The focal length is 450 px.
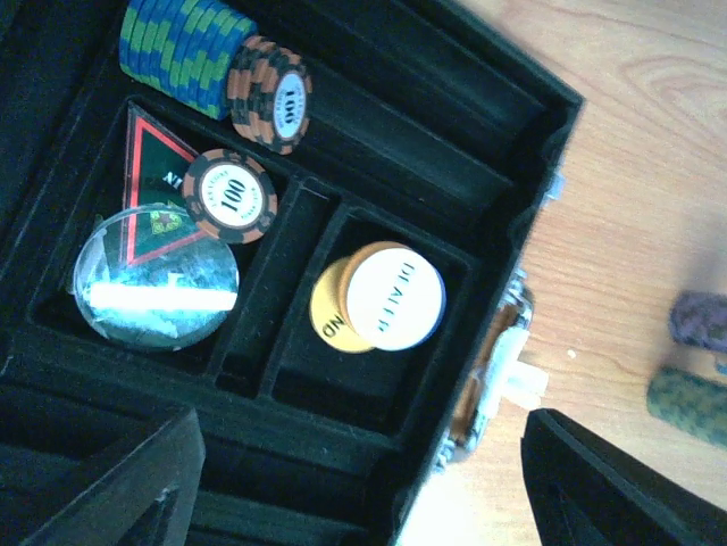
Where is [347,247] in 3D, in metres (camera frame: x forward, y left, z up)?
(0.213, 0.006, 0.013)

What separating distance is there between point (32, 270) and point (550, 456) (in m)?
0.179

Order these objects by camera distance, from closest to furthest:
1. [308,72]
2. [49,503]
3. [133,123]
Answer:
1. [49,503]
2. [133,123]
3. [308,72]

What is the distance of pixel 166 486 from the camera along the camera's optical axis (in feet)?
0.243

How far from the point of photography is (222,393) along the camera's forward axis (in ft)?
0.622

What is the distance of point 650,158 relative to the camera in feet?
0.936

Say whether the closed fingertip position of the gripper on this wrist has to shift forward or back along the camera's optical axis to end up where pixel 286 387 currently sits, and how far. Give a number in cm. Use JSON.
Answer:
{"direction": "forward", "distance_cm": 11.6}

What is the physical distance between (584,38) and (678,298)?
0.186 metres

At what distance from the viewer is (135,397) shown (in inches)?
7.61

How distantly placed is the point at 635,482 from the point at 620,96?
0.282 meters

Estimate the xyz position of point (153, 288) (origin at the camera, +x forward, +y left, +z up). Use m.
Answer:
(0.181, 0.084, -0.005)

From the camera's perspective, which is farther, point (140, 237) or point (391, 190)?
point (391, 190)

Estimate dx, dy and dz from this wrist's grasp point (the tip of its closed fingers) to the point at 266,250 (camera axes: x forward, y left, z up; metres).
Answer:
(0.101, 0.042, 0.045)

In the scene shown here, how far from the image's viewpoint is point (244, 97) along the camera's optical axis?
165 millimetres

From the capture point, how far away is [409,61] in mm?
214

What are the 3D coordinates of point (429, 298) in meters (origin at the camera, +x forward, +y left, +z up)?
(0.215, -0.034, -0.011)

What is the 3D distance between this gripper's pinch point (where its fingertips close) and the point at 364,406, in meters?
0.138

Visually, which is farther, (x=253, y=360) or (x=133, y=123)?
(x=253, y=360)

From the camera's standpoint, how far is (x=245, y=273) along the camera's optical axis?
0.648 feet

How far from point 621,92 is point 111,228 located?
293 mm

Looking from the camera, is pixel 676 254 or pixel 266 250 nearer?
pixel 266 250

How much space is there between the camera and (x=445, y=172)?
0.224 m

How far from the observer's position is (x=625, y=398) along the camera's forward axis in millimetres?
302

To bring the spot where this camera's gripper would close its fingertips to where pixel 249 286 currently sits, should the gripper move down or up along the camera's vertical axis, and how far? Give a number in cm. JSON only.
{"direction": "up", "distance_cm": 3.0}

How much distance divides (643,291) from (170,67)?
1.003ft

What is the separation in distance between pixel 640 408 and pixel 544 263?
0.452 feet

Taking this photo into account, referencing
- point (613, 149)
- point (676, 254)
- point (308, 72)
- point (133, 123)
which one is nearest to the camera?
point (133, 123)
